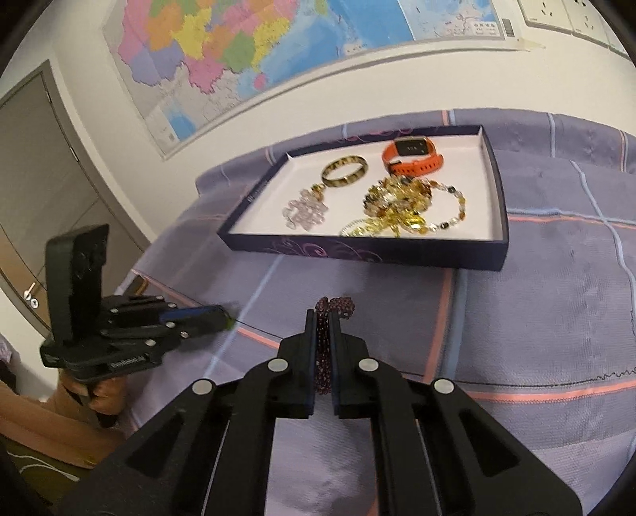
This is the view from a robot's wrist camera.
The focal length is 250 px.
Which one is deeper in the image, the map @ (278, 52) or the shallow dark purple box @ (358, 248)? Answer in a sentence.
When the shallow dark purple box @ (358, 248) and the map @ (278, 52) are compared by camera distance, the farther is the map.
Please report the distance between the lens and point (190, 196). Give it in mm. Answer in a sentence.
The estimated depth of point (190, 196) from the camera is 769 millimeters.
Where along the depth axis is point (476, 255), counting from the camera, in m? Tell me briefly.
From the lens, point (476, 255) is about 0.14 meters away.
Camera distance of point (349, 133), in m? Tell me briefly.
The depth of point (349, 133) is 0.36 meters.
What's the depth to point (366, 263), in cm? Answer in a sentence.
From where the picture was taken, point (366, 263) is about 20 centimeters away.
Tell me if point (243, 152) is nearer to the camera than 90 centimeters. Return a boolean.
true
